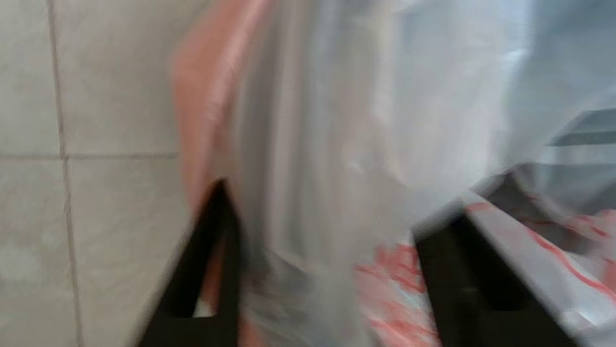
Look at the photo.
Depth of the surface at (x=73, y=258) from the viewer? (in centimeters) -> That's 35.7 centimeters.
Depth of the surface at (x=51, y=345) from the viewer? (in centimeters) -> That's 36.6 centimeters.
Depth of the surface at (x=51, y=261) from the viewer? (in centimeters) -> That's 34.9 centimeters.
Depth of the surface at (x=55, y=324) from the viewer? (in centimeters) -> That's 36.3 centimeters.
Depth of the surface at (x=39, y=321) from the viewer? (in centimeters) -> That's 35.7 centimeters.
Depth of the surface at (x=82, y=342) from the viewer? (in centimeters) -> That's 37.7 centimeters.
